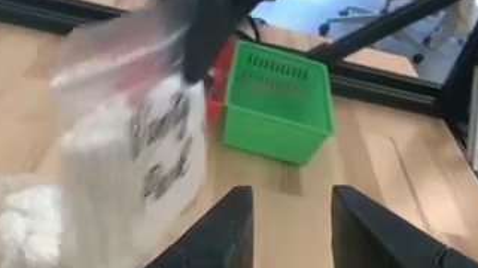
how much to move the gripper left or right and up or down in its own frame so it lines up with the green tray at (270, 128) It's 0.2 inches to the right and 4.4 inches down in the gripper's frame.
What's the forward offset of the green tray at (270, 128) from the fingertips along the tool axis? 13.8 inches ahead.
